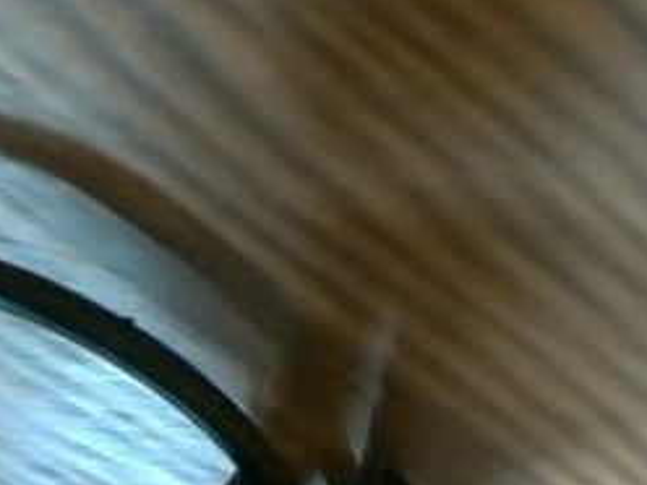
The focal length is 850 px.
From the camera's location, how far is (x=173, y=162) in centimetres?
7.9

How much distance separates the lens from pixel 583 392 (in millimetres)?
89

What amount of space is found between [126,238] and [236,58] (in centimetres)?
2.2

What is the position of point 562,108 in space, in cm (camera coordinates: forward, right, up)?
(7.5, 2.1, 1.2)

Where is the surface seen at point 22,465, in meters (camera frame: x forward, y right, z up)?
(0.097, -0.034, -0.025)

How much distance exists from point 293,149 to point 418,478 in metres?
0.041

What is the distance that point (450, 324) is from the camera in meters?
0.086

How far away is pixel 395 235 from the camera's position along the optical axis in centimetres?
8.1

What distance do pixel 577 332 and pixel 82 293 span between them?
0.165ft

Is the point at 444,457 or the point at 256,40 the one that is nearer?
the point at 256,40

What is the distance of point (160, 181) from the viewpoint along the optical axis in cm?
8.0

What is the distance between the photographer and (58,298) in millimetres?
86

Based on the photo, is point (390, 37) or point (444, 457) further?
point (444, 457)

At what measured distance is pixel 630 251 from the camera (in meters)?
0.081

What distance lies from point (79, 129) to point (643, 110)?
51 millimetres

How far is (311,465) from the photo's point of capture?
95mm

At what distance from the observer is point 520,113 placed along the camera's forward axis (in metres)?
0.075

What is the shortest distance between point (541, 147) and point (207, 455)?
0.050 meters

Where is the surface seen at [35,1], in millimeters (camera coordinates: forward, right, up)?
(72, -25, 21)

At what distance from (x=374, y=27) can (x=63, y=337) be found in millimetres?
45
